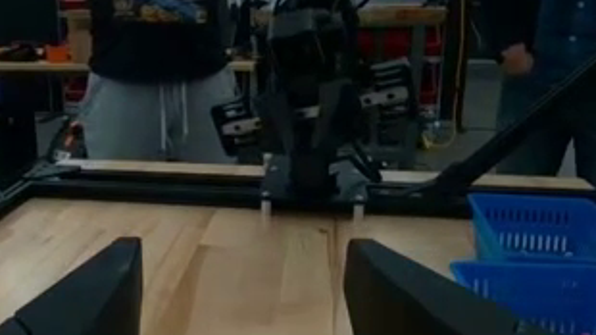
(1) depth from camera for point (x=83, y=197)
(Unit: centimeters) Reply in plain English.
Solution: It's roughly 77.3 cm from the lens.
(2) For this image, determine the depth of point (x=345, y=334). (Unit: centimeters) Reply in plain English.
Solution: Roughly 49.7 cm.
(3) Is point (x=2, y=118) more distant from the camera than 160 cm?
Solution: yep
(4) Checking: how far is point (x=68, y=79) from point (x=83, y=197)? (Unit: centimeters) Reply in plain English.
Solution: I get 245.1 cm.
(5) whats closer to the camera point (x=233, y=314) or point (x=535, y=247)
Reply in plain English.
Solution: The closer one is point (x=233, y=314).
